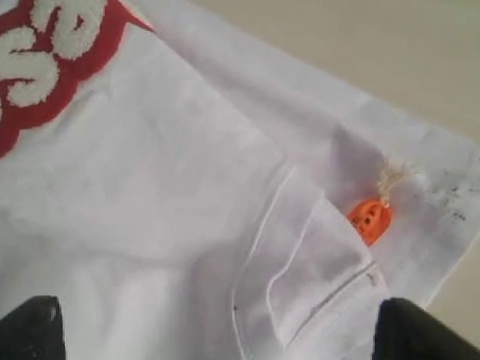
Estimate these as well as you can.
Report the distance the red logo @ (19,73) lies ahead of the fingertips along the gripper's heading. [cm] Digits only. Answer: 17.0
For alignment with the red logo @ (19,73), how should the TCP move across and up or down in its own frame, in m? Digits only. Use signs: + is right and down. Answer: (-0.098, -0.035)
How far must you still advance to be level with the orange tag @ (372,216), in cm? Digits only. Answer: 12.7
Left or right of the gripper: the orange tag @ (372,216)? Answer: right
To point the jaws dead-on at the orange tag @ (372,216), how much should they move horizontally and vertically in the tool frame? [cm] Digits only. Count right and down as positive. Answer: (7.5, 2.7)
